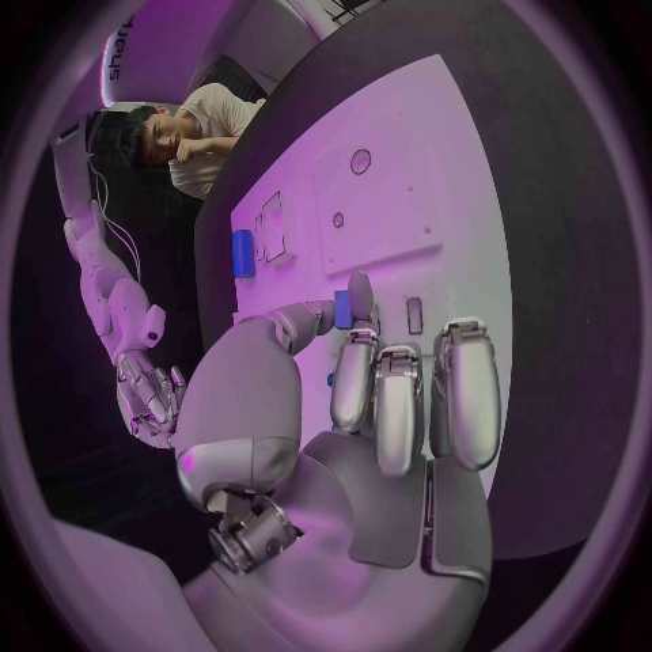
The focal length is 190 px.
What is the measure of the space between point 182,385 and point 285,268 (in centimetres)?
22.7

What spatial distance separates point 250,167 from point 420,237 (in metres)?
0.313

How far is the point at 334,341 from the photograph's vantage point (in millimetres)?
193

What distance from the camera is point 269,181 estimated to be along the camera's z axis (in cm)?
24.3

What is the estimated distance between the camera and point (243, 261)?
0.258 metres

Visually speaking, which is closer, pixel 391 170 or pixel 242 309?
pixel 391 170

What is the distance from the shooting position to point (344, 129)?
160mm

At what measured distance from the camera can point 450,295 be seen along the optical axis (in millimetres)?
129

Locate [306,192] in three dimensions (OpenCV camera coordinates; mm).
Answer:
(-27, -130, 202)

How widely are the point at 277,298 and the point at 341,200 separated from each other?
0.436ft

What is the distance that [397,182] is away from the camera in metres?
0.136

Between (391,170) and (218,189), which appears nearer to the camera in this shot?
(391,170)

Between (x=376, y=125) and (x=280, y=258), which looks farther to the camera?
(x=280, y=258)

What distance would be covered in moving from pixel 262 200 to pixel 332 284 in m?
0.174

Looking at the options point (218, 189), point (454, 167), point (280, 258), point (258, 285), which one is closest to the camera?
point (454, 167)

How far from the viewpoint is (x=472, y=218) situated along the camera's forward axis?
111mm

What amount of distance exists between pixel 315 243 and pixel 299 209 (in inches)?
1.86

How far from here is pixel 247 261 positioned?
26.3 cm

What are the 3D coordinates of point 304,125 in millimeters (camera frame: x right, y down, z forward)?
(-32, -215, 192)

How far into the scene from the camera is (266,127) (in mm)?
240

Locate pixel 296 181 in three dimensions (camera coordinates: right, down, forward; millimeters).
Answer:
(-41, -150, 210)

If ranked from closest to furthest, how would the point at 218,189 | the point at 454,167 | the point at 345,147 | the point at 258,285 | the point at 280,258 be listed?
the point at 454,167, the point at 345,147, the point at 280,258, the point at 258,285, the point at 218,189

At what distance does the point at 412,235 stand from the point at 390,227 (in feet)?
0.065
